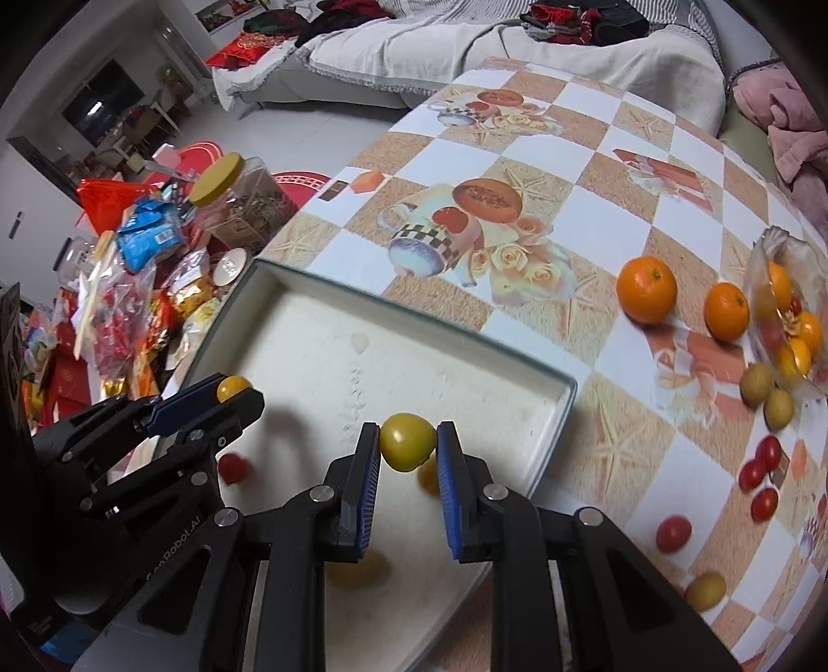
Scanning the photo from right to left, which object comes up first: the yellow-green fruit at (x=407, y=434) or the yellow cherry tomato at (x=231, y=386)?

the yellow-green fruit

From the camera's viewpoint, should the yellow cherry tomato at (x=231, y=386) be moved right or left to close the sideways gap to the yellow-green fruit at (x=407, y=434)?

right

